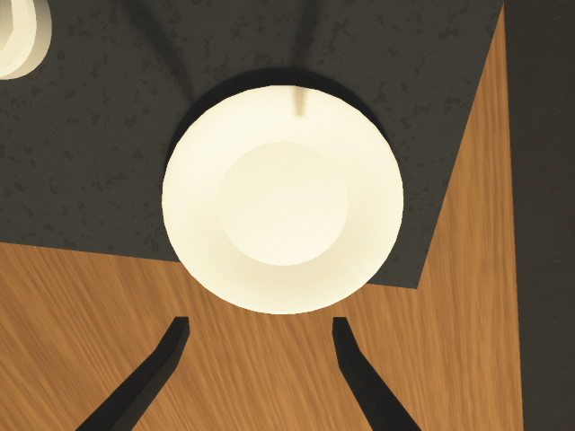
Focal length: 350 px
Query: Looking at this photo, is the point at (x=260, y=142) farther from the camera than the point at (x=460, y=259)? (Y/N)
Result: N.
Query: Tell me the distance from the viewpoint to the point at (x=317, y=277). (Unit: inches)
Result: 12.4 inches.
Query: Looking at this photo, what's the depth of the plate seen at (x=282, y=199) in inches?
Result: 11.6 inches.
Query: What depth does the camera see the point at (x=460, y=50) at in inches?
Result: 10.3 inches.
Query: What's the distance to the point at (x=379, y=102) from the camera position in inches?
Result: 10.8 inches.
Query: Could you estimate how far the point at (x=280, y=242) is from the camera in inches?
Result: 12.2 inches.
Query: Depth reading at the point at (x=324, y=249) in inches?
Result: 12.3 inches.
